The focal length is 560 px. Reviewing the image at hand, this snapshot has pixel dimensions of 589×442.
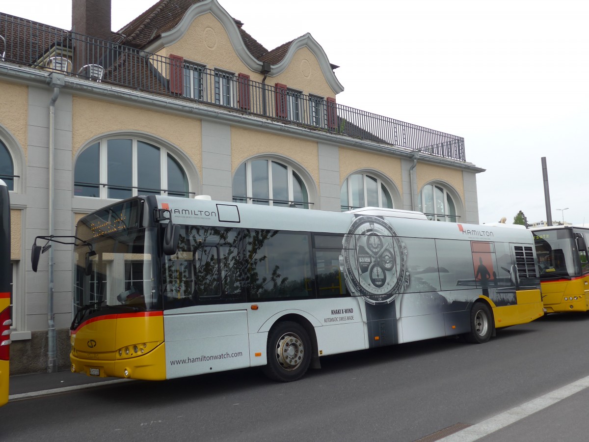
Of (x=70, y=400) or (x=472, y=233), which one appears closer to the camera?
(x=70, y=400)

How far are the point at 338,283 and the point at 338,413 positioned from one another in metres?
3.47

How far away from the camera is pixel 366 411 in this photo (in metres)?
6.34

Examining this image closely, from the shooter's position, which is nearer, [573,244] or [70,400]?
[70,400]

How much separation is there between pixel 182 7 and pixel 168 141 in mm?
10290

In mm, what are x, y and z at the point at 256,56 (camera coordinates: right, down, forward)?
(-1481, -6410, 21625)

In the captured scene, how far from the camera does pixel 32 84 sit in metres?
11.5

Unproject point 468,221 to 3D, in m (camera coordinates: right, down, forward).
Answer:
(7.09, 0.01, 22.62)

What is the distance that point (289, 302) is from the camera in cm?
877

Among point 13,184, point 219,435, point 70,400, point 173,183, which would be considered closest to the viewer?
point 219,435

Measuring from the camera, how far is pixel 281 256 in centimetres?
884

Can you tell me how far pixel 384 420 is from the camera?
593 centimetres

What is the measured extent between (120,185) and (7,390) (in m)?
7.33

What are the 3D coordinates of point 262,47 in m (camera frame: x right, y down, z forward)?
(-1.34, -7.21, 23.08)

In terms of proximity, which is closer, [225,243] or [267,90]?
[225,243]

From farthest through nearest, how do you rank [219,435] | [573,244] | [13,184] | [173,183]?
[573,244] > [173,183] > [13,184] > [219,435]

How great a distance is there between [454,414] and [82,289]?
535cm

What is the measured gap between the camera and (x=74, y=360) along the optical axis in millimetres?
7875

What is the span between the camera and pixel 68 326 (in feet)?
36.7

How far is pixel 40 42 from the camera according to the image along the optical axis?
506 inches

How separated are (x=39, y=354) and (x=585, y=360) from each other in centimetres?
989

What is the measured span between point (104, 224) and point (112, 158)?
528 centimetres

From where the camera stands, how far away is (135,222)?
7406 millimetres
